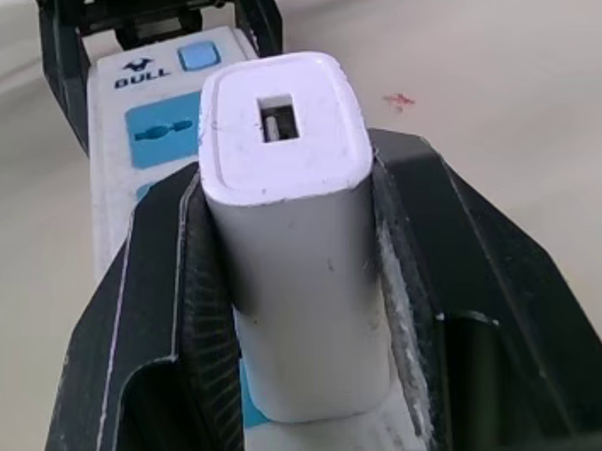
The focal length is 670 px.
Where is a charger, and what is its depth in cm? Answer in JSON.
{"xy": [283, 137], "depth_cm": 9.4}
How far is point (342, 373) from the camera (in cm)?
9.5
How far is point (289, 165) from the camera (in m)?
0.08
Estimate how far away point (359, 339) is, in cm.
9.3
